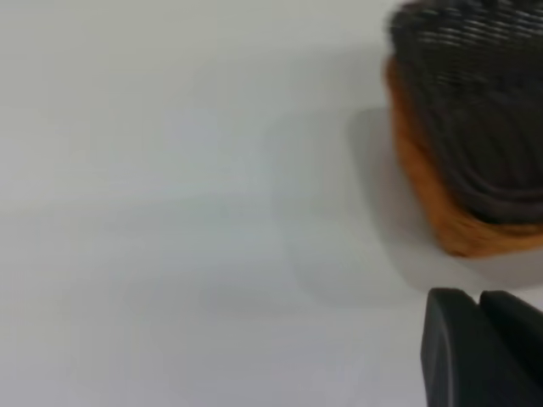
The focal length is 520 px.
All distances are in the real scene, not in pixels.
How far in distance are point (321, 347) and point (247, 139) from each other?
202mm

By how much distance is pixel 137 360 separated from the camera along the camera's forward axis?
14.52 inches

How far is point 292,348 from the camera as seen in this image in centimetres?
38.2

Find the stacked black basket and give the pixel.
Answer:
[483,102]

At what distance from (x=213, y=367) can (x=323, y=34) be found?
14.57 inches

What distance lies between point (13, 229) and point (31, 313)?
76mm

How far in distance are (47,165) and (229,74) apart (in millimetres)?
194

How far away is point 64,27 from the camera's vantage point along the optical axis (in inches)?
21.42

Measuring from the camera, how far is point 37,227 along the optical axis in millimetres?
418

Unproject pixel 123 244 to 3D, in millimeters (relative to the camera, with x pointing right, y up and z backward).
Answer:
(-122, -28, -415)

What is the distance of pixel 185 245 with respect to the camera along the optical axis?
419 mm

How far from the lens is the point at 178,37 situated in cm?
54.8

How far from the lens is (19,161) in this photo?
0.450 meters

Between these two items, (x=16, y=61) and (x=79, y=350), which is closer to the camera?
(x=79, y=350)

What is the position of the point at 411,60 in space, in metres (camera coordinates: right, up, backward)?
(0.104, 0.116, -0.405)

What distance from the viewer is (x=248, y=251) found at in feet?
1.382

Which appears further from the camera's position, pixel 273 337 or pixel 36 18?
pixel 36 18
